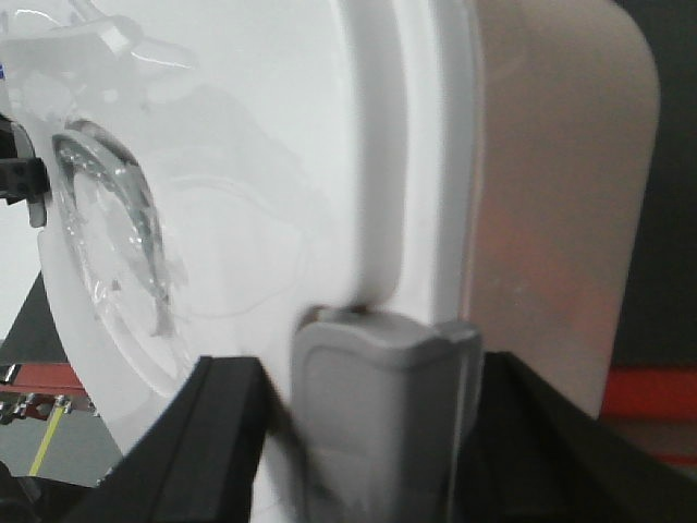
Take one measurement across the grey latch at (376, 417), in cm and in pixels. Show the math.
Actual span ≈ 3.3 cm
Edge pixels: (289, 407), (470, 429)
Span in the image = √((470 - 289)² + (429 - 407)²) = 182 px
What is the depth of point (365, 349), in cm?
8.0
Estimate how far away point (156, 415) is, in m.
0.219
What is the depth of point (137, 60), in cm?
12.7
